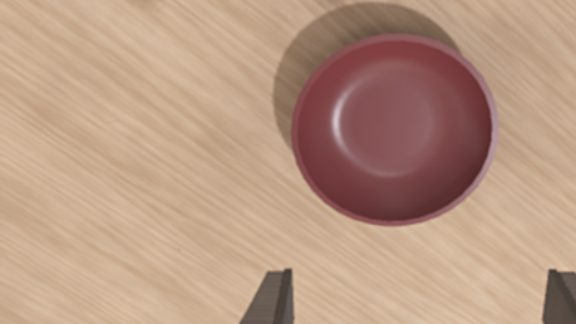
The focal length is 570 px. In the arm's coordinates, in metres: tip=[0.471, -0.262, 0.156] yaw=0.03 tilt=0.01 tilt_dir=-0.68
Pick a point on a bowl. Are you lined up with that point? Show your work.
Bowl: pixel (394, 129)
Where the gripper would land: (390, 127)
Error right in the image: about 0.002 m
Error up in the image: about -0.001 m
Image right, in the arm's axes = (cos(yaw), sin(yaw)) = (cos(0.03), sin(0.03)) = (1.000, 0.030)
Image up, in the arm's axes = (-sin(yaw), cos(yaw)) = (-0.030, 1.000)
Move = error right * image right + error up * image up = 0.002 * (1.000, 0.030) + (-0.001) * (-0.030, 1.000) = (0.002, -0.001) m
Goal = tip + move = (0.471, -0.262) + (0.002, -0.001) = (0.473, -0.263) m
Length of the move = sqrt(0.002^2 + (-0.001)^2) = 0.002 m
Lined up (within 0.02 m)? 0.002 < 0.02, so yes
